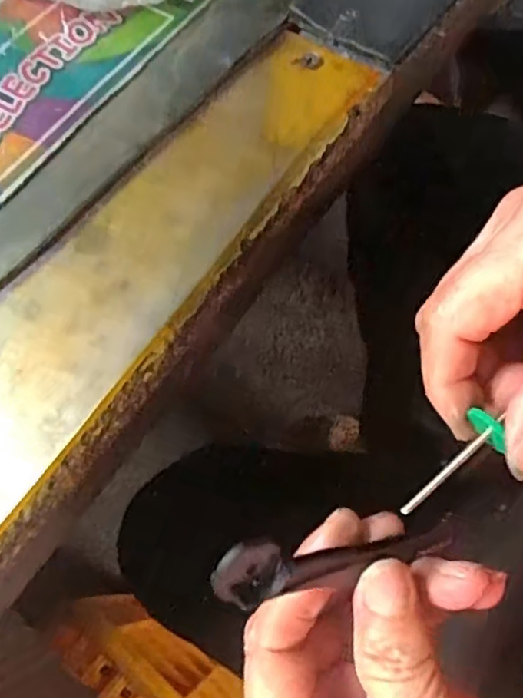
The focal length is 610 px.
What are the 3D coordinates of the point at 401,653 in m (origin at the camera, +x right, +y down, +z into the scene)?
(0.039, 0.084, 0.170)

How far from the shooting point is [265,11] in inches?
9.71

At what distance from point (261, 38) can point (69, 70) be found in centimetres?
7.7

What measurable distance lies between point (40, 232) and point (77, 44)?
0.09 meters

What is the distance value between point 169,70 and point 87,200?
0.06 m

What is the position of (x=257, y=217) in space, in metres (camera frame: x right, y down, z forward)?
(-0.001, -0.046, 0.214)

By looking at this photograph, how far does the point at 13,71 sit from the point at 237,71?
0.09 metres

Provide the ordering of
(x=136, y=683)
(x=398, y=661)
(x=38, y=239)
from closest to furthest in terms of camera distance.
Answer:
1. (x=398, y=661)
2. (x=38, y=239)
3. (x=136, y=683)

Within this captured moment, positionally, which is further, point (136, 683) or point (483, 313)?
point (136, 683)

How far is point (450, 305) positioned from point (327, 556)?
0.08 m

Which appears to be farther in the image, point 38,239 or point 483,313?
point 38,239

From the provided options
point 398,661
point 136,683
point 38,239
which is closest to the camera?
point 398,661

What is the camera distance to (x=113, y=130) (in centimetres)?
22.9

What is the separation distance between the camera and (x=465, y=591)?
0.583 ft

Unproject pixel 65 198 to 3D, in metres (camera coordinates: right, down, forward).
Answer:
(-0.069, -0.053, 0.218)

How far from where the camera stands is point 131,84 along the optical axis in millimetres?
236

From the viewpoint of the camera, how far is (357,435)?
79.7 centimetres

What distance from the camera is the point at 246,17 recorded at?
24.4 cm

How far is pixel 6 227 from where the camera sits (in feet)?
0.71

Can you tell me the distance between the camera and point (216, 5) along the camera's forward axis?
0.805 feet

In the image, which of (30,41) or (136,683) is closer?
(30,41)

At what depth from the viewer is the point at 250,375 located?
85.6cm

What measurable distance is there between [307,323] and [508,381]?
0.69 metres
